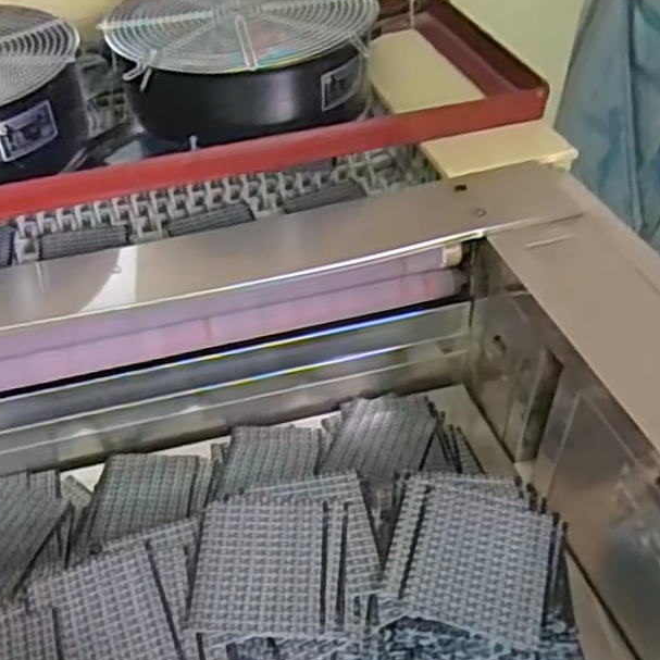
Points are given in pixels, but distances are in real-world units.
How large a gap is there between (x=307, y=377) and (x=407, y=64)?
0.482 meters

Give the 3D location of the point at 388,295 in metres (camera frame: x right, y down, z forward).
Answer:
(0.062, -0.036, 0.826)

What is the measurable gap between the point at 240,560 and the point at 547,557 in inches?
9.24

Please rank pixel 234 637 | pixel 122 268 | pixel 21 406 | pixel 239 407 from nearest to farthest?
pixel 234 637
pixel 21 406
pixel 239 407
pixel 122 268

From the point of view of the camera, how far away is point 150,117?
0.919 m

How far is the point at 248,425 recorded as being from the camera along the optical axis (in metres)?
0.868

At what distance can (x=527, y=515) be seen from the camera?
60.7cm

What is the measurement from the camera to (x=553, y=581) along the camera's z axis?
56.6 centimetres

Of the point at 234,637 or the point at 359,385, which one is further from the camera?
the point at 359,385

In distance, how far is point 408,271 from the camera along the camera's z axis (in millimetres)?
821

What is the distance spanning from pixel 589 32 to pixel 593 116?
0.236m

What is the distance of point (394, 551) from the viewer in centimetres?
57.7

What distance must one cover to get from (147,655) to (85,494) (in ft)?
1.041

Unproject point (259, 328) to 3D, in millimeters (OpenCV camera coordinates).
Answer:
(-76, 0, 806)

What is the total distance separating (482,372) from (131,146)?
0.506 m

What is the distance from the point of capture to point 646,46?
2123 mm

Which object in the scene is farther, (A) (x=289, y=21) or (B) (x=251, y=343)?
(A) (x=289, y=21)

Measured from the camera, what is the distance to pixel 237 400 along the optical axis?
2.915ft

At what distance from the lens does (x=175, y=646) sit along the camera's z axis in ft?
1.704

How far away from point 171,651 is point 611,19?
2.176 meters

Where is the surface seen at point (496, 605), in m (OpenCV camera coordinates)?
(0.121, 0.200, 0.544)

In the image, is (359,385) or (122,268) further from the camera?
(122,268)

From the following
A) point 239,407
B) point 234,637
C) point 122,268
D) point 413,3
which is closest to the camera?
point 234,637
